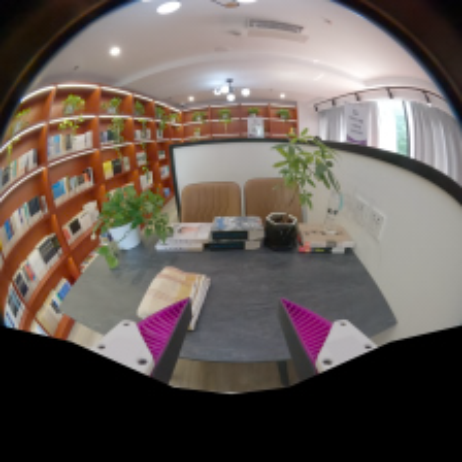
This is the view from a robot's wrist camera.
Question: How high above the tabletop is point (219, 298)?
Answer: 0.000 meters

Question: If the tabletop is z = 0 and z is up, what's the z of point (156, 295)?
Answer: 0.039 meters

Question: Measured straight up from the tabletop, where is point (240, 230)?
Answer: 0.082 meters

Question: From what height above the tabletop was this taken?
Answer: 0.415 meters

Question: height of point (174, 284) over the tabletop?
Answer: 0.041 meters

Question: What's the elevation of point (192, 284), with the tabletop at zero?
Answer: 0.033 meters

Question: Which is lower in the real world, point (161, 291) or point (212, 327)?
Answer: point (212, 327)

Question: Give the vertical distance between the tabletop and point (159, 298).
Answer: 0.033 meters

